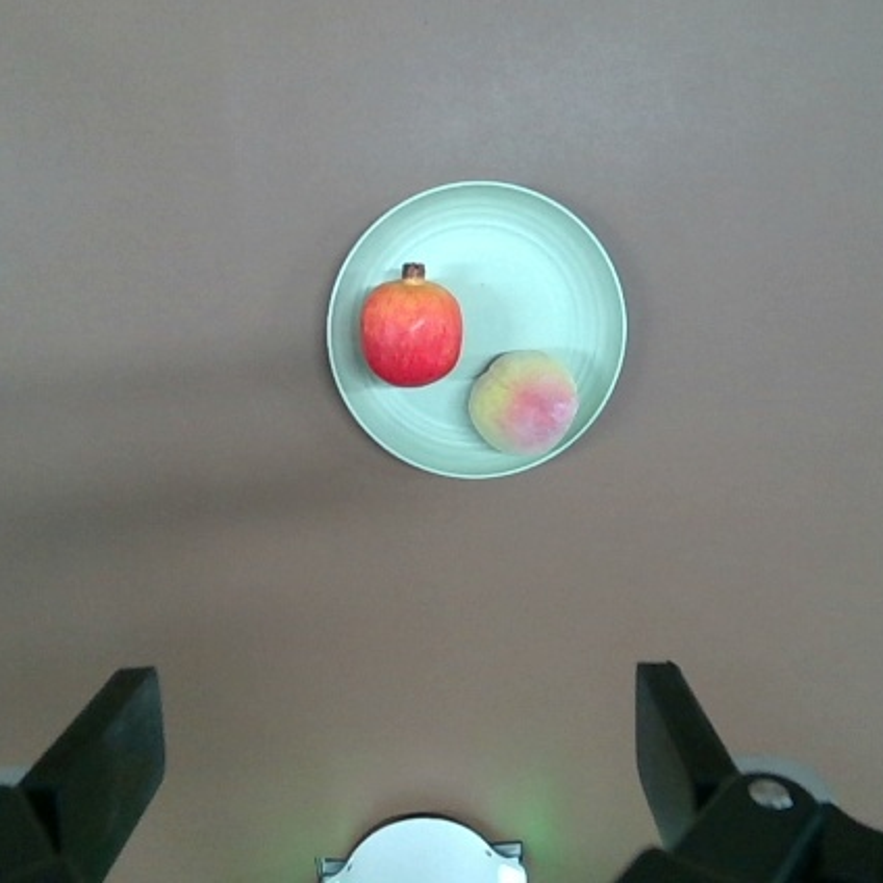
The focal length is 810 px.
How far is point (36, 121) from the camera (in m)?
0.58
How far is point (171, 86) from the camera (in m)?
0.58
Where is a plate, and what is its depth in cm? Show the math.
Position in the image: (534, 280)
Opposite edges: (328, 330), (625, 330)
Span in pixels = 625 − 328 = 297 px
Actual span ≈ 22.5 cm
Distance from the camera = focal length × actual span / span in pixels = 810 × 22.5 / 297 = 61.4 cm
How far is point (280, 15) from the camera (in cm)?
57.0
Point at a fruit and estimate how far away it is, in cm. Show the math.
Position in the image: (413, 315)
Opposite edges: (372, 292), (450, 370)
Span in pixels = √((450 − 372)² + (370 − 292)²) = 110 px
Actual span ≈ 7.6 cm
Distance from the camera = focal length × actual span / span in pixels = 810 × 7.6 / 110 = 56.0 cm
